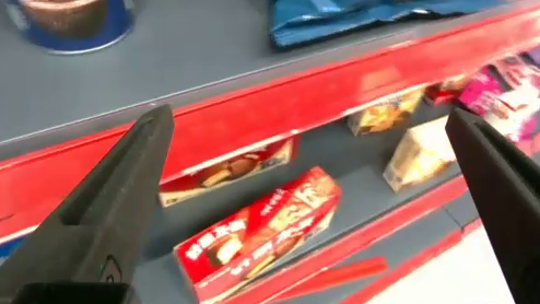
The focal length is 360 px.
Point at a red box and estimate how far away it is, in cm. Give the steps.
Position in the image: (226, 255)
Edges: (188, 279), (340, 192)
Span in pixels = sqrt((340 - 188)^2 + (279 - 192)^2) = 175 px
Actual span: about 23.9 cm
Distance from the camera = focal length * actual span / span in pixels = 360 * 23.9 / 175 = 49.2 cm
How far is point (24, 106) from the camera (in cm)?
18.3
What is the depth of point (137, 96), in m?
0.197
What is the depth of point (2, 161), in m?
0.169
